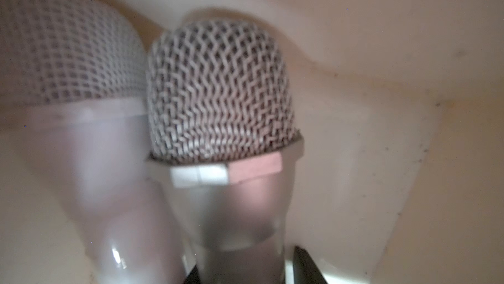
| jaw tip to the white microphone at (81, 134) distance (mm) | 86 |
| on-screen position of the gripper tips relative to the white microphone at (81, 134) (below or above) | below |
